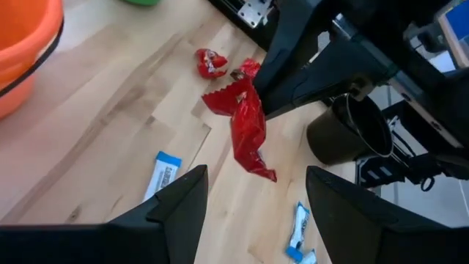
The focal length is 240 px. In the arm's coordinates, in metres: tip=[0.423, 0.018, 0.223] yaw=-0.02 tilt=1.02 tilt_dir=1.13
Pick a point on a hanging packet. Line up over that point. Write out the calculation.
Hanging packet: at (245, 128)
Where the gripper would land: (138, 234)
Offset right in the picture: about -0.005 m (measured in the arm's xy plane; from this camera angle, the point appears right of the landing spot)
Offset up in the picture: about 0.026 m
Picture right, in the arm's axes = (cos(yaw), sin(yaw)) = (cos(-0.02), sin(-0.02)) = (1.000, -0.020)
Picture up, in the arm's axes = (-sin(yaw), cos(yaw)) = (0.020, 1.000)
Move = offset right * picture right + offset up * picture up = -0.005 * (1.000, -0.020) + 0.026 * (0.020, 1.000) = (-0.004, 0.026) m
New position = tip + move = (0.423, 0.018) + (-0.004, 0.026) = (0.419, 0.044) m
Length of the move = sqrt((-0.004)^2 + 0.026^2) = 0.026 m
Lined up to begin with (within 0.02 m)? 0.026 >= 0.02, so no
